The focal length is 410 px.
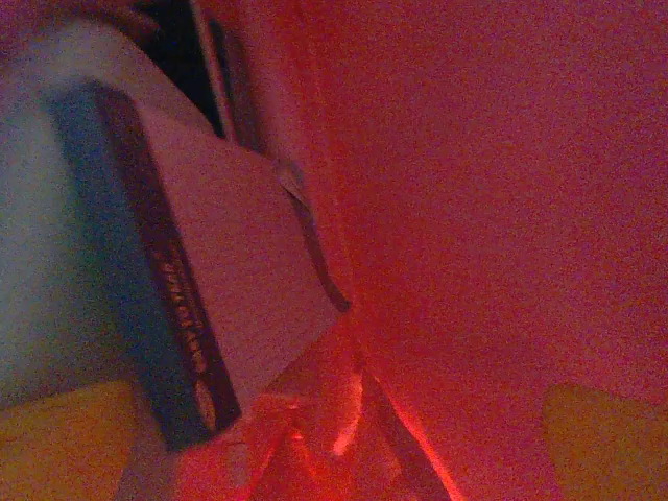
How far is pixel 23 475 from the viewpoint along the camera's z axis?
0.204 ft

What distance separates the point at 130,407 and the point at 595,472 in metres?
0.096

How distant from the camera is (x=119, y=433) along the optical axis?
8.8cm

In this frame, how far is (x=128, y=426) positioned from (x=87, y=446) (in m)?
0.015

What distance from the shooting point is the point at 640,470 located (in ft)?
0.217

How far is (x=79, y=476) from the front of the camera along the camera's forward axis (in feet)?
0.247

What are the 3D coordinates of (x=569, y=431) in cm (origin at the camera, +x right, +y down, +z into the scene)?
(4.9, 3.7, 8.4)

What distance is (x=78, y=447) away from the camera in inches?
2.95

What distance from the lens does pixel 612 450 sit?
0.237ft

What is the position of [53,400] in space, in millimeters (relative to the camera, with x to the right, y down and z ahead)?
(-55, 29, 81)

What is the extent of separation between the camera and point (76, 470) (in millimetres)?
74

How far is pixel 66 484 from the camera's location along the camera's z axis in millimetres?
72

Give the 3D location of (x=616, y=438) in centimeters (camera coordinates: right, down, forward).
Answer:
(5.0, 3.2, 7.1)

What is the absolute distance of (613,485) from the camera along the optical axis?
7.2 centimetres
